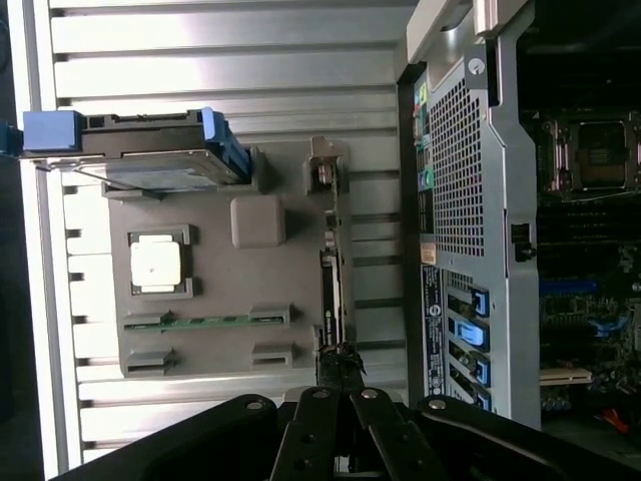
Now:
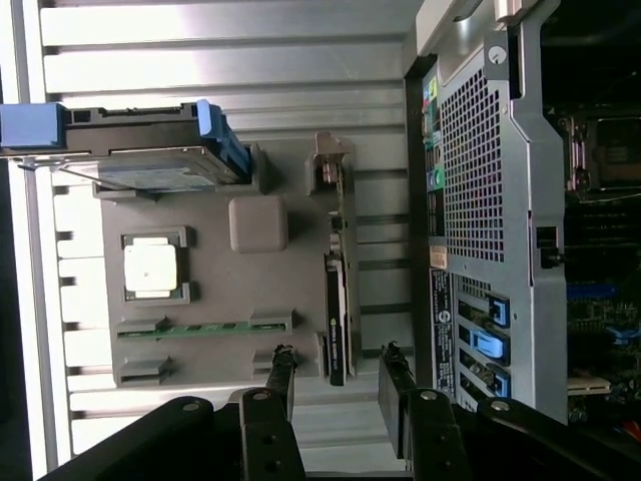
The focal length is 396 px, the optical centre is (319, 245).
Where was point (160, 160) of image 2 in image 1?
[167, 162]
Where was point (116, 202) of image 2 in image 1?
[123, 201]
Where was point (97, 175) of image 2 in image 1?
[106, 176]
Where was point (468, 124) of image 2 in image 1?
[453, 129]
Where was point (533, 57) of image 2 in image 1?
[509, 68]
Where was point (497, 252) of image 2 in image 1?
[478, 247]
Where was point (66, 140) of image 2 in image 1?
[82, 144]
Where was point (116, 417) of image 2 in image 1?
[123, 406]
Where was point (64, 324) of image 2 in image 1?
[73, 317]
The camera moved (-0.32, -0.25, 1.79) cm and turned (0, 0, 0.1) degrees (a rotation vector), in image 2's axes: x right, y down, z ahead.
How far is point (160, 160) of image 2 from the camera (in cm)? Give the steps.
In image 1: (167, 162)
Lens distortion: small
With the camera's turn undone = (167, 162) rotated by (0, 0, -0.1) degrees = (167, 162)
Shift in x = 167 − 160 = 7 px, too small to triangulate
Depth ≈ 20.9 cm
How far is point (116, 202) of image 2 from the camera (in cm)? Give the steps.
In image 1: (123, 201)
Lens distortion: small
With the camera's turn undone = (123, 201) rotated by (0, 0, -0.1) degrees = (123, 201)
Shift in x = 123 − 116 = 7 px, too small to triangulate
Depth ≈ 33.4 cm
